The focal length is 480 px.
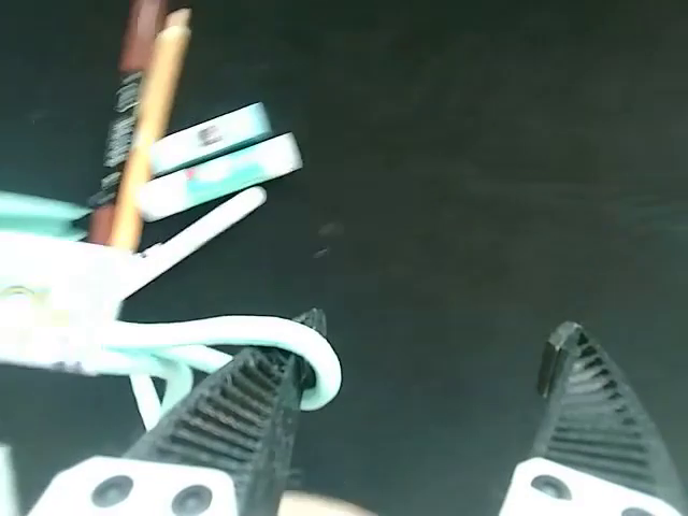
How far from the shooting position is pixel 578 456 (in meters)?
0.08

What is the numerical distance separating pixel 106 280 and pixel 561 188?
26.9 cm

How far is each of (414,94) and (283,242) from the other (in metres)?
0.12

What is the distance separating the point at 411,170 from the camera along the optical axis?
11.61 inches

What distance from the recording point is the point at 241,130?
0.29m

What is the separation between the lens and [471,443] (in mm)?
286

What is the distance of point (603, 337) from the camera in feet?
0.96

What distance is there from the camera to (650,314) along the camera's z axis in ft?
0.96

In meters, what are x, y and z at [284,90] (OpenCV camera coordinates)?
(-0.045, -0.102, 0.296)

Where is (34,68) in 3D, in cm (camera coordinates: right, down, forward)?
(-19.5, -11.5, 29.2)

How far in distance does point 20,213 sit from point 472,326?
27.4 cm

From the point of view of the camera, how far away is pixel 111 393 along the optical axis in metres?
0.28

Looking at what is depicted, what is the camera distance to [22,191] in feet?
0.94

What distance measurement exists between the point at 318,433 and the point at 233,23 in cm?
25.3

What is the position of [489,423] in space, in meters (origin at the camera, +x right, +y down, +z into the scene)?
(0.077, 0.097, 0.286)

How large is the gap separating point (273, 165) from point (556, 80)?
0.18 m

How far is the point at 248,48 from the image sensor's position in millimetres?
297

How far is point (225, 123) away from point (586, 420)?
259 mm
